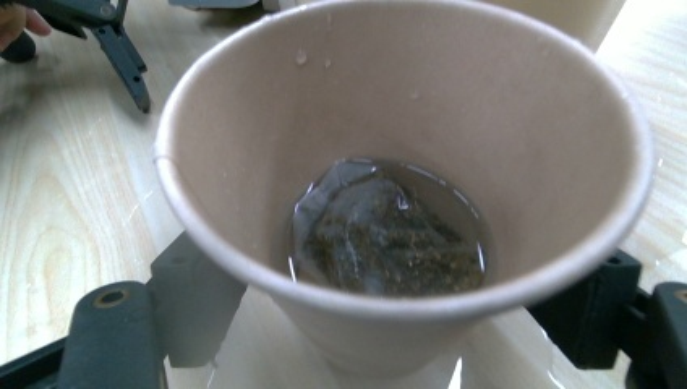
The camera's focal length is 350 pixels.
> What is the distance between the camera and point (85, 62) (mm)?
237 mm
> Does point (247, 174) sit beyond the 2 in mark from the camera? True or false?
true
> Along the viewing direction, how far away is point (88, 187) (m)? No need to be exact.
0.16 m
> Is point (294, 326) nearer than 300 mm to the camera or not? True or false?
true
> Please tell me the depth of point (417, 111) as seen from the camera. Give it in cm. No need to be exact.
9 cm
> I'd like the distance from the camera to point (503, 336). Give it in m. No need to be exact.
0.11 m
